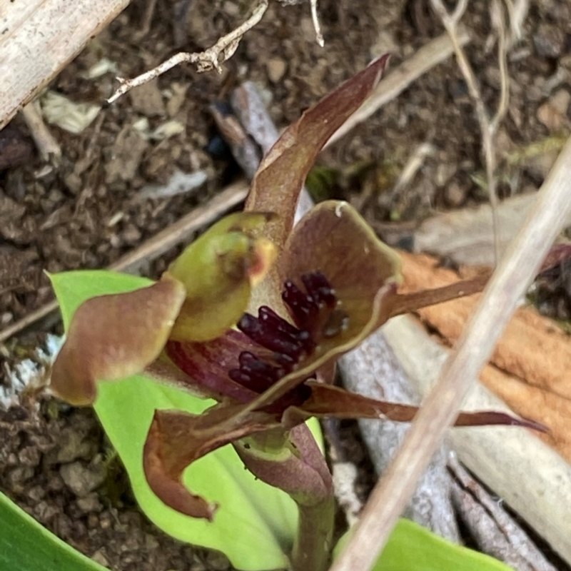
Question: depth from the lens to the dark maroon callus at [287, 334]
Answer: Maybe 8.3cm.

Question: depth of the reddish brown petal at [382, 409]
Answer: Maybe 7.8cm.

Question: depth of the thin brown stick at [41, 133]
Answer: Maybe 12.0cm.

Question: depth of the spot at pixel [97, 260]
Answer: Maybe 12.2cm.

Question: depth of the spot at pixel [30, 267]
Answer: Maybe 11.8cm.

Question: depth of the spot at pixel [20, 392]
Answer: Maybe 11.5cm.

